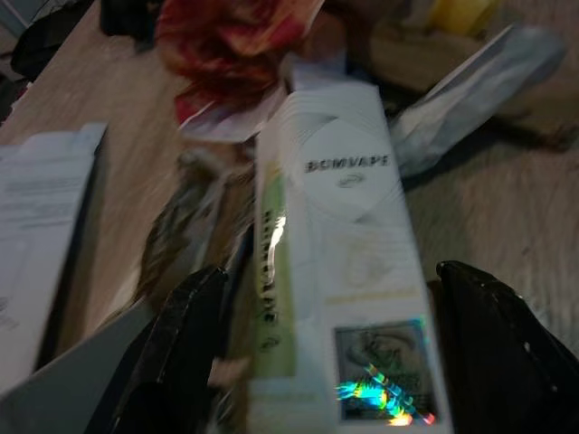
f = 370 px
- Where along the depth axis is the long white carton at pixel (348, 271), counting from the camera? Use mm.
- 100 mm
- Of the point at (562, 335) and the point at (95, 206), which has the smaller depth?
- the point at (562, 335)
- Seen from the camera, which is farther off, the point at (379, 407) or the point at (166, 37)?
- the point at (166, 37)
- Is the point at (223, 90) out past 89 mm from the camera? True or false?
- true
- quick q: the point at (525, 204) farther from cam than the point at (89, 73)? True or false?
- false
